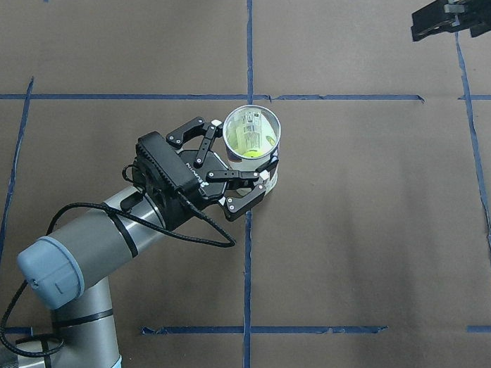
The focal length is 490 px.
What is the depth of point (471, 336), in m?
0.756
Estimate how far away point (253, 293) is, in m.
0.776
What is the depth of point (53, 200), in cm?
82.6
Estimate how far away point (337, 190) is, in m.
0.835
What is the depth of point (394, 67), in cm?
92.4
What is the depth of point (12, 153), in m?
0.854
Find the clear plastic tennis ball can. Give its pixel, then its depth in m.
(251, 129), 0.714 m
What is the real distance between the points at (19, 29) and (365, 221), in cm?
73.7
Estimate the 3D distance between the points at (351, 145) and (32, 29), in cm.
64.1
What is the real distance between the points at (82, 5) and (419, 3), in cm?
66.4
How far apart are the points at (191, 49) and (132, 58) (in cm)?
11.2
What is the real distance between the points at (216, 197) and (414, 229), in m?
0.373
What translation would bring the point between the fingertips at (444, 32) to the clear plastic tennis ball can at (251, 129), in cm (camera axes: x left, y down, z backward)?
26.9, 13.4, -2.6
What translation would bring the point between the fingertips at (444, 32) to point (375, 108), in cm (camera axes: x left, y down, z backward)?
4.9, 8.8, -20.5
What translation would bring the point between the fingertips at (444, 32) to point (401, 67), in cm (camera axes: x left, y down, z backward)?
-0.7, 0.8, -23.6
